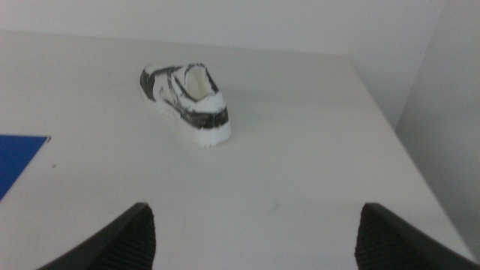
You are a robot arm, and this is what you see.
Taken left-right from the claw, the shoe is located 0.06 m left.
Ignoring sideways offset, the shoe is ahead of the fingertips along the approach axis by 0.25 m.
